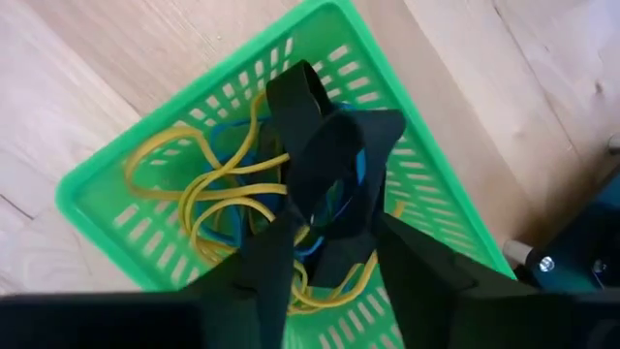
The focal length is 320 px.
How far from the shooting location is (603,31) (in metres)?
0.199

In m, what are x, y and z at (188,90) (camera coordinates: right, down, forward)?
(-0.037, -0.026, 0.097)

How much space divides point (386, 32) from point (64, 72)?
0.506ft

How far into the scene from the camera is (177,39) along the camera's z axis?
0.145m

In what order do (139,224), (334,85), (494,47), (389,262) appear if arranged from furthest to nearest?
(494,47) → (334,85) → (139,224) → (389,262)

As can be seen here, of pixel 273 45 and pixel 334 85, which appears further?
pixel 334 85

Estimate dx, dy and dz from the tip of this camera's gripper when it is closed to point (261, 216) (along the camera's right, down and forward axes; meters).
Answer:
(-0.032, 0.001, 0.033)

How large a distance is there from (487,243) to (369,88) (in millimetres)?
82

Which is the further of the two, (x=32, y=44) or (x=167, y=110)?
(x=32, y=44)

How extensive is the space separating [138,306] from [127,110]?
136mm

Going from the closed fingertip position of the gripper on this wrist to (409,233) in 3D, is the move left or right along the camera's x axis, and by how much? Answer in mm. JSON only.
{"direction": "right", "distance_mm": 17}

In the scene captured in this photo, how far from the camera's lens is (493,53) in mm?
183

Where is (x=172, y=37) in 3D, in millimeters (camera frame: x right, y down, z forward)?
(-63, -63, 144)

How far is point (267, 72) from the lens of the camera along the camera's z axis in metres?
0.125

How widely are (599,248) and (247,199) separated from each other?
0.215 metres

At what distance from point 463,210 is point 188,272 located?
0.113m

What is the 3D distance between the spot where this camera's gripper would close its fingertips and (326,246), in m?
0.043

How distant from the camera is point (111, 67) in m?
0.140

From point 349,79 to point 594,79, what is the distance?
18.7cm

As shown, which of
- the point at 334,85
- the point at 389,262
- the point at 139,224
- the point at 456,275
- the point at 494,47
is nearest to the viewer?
the point at 456,275

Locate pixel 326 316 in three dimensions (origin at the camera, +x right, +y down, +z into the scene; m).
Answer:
(0.011, 0.083, 0.182)

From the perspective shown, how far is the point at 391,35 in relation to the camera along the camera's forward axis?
168 mm

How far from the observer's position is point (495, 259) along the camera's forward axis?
0.443 ft

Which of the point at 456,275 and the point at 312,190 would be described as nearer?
the point at 456,275

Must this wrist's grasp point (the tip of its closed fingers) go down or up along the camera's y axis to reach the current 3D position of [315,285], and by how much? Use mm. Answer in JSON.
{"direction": "down", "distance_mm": 38}

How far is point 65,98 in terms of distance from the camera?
5.43 inches

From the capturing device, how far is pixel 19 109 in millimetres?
135
